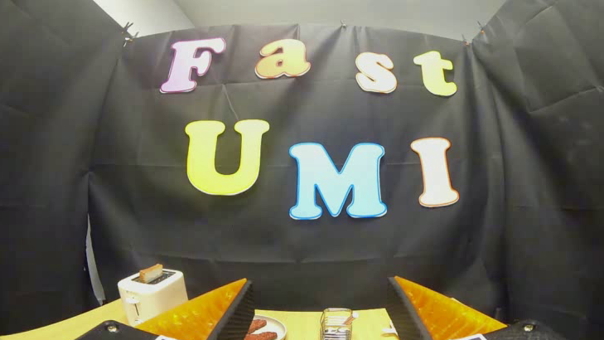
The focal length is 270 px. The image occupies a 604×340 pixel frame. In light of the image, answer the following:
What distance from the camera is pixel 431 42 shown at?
1.020 meters

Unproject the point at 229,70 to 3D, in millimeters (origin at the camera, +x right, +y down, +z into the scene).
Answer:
(-306, -474, 1041)

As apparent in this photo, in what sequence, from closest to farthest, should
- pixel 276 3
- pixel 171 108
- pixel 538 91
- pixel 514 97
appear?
pixel 538 91
pixel 514 97
pixel 171 108
pixel 276 3

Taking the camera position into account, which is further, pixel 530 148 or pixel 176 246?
pixel 176 246

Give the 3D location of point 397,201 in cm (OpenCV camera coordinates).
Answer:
(31.6, 11.8, 85.8)

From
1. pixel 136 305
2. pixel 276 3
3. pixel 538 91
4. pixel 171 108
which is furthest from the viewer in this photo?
pixel 276 3

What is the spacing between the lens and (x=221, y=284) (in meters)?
0.838

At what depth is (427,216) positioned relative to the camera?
83.4 centimetres

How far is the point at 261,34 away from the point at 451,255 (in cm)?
129.5

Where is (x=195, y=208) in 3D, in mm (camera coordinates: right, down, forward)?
(-383, 155, 909)

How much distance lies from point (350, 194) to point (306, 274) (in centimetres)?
33.8

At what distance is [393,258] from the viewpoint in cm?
81.1

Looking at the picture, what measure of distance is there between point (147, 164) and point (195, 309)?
1035 mm

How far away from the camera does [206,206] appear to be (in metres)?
0.907

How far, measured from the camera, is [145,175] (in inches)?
37.57

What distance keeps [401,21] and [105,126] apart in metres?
2.403

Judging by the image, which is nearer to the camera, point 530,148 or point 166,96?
point 530,148

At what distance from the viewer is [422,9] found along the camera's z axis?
1.780 m

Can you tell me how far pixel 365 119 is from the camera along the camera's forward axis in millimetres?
940

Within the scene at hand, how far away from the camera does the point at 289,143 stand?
3.078 feet

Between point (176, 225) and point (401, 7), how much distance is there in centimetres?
243.4

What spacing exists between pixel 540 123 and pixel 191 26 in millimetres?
3000

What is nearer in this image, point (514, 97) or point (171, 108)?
point (514, 97)
